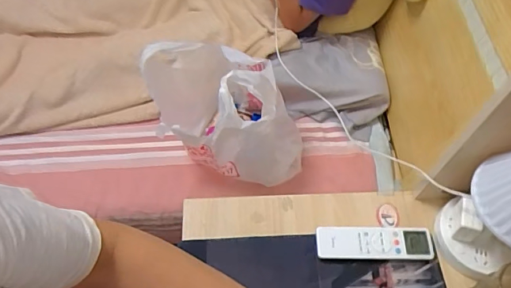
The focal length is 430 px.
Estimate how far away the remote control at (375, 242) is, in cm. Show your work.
Edge pixels: (316, 242), (433, 243)
True size parallel to the image plane ~ 17.8 cm
Size in the image = sqrt((433 - 316)**2 + (243 - 242)**2) = 117 px
Distance from the camera = focal length * true size / size in the image = 430 * 17.8 / 117 = 65.4 cm
